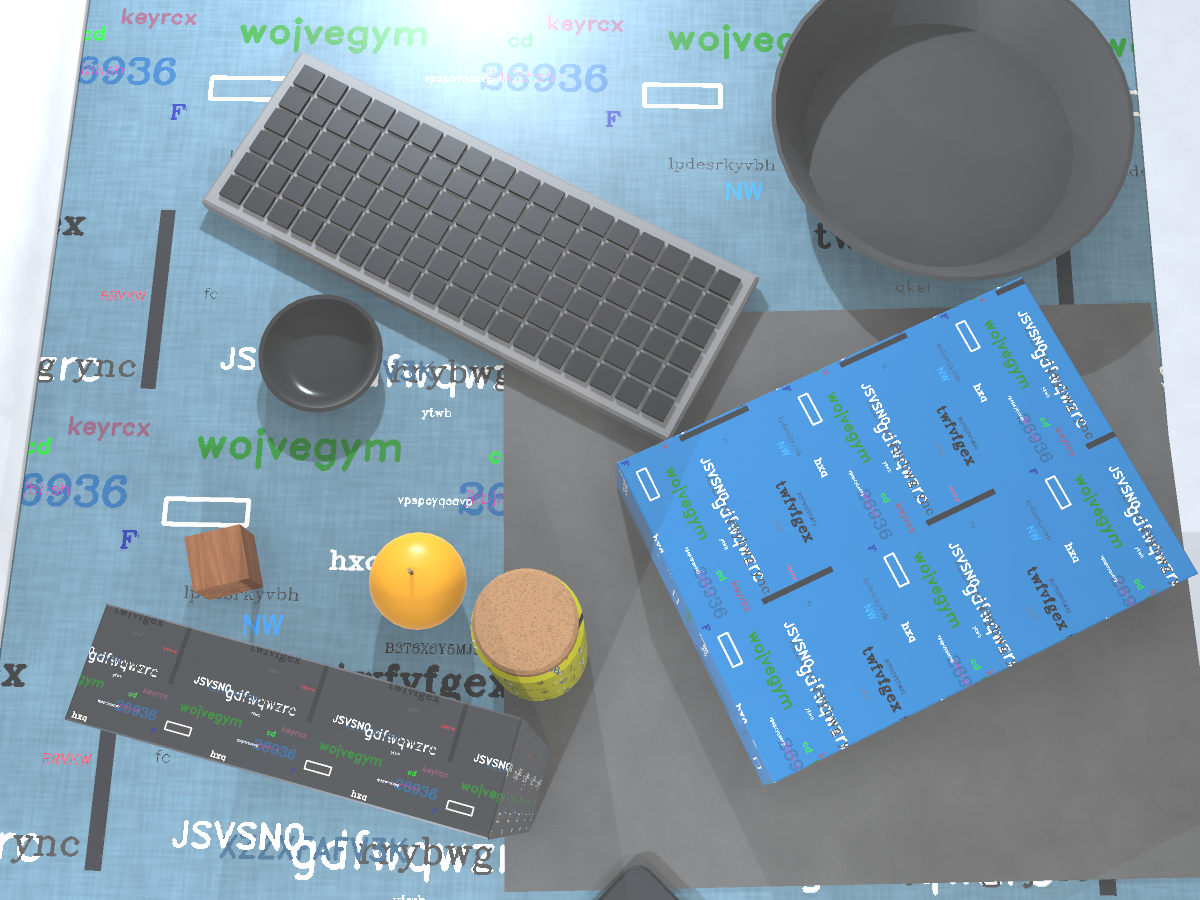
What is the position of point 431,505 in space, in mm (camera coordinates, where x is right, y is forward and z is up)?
(-109, 880, -36)

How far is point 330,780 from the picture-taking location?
1.836ft

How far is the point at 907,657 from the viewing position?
79.1 cm

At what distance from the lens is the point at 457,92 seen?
957 millimetres

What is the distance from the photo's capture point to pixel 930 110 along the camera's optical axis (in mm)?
946

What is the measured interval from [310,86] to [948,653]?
0.566m

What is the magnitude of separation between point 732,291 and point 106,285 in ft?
1.387

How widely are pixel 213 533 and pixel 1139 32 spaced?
5.040 ft

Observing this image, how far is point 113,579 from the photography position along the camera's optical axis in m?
0.869

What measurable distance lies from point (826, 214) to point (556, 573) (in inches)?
11.75

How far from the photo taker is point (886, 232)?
92.3 cm

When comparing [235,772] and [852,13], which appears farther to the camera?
[852,13]

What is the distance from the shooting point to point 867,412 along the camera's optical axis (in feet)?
2.723

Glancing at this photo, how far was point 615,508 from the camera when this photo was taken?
0.877 meters

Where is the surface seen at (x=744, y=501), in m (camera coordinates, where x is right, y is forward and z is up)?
(0.087, 0.816, -0.031)

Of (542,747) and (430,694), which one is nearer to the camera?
(430,694)

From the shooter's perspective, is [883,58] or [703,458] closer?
[703,458]
